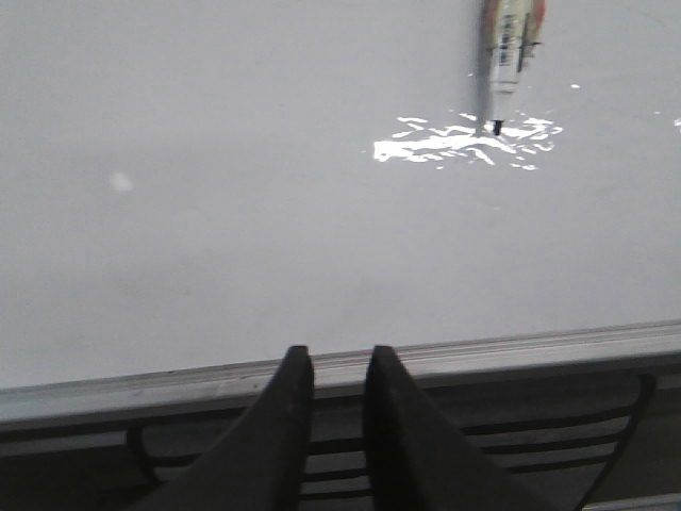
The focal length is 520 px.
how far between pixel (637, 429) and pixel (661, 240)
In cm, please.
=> Around 25.9 cm, point to point.
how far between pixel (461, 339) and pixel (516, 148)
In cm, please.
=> Around 11.2 cm, point to point.
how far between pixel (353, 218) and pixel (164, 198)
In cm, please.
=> Around 10.5 cm, point to point.
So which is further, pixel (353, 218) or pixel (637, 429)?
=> Pixel (637, 429), I'd say.
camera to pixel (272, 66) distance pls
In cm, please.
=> Looks like 28.0 cm.
